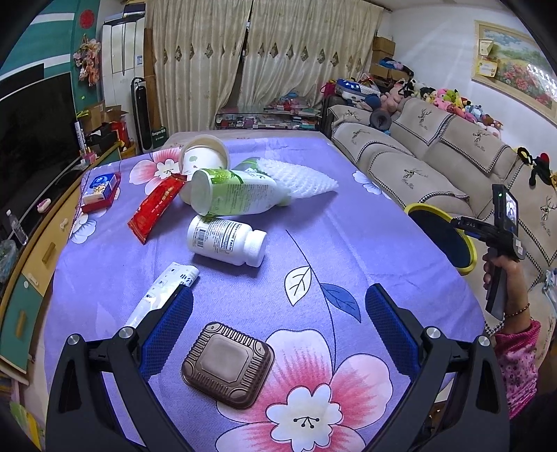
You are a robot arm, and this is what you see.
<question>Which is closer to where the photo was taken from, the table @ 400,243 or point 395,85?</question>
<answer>The table @ 400,243 is the nearer one.</answer>
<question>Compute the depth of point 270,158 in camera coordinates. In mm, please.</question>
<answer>Approximately 433 mm.</answer>
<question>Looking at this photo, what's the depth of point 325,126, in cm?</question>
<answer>Approximately 221.2 cm.</answer>
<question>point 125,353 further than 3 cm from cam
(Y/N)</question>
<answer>Y</answer>
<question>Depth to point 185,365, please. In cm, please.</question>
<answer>The camera is 13.0 cm from point 185,365.</answer>
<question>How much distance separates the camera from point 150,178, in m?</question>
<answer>Looks like 0.362 m.</answer>
